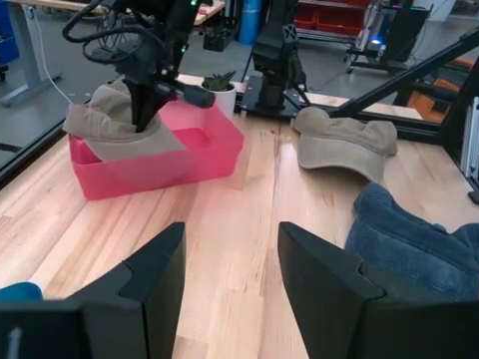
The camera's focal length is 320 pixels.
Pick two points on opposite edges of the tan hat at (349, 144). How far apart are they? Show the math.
Actual size: about 17.7 cm
Edges: (300, 135), (394, 154)
Size in pixels = sqrt((394 - 300)^2 + (154 - 135)^2) = 96 px
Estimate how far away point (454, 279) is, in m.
0.34
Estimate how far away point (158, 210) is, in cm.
45.1
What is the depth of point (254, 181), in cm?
51.9
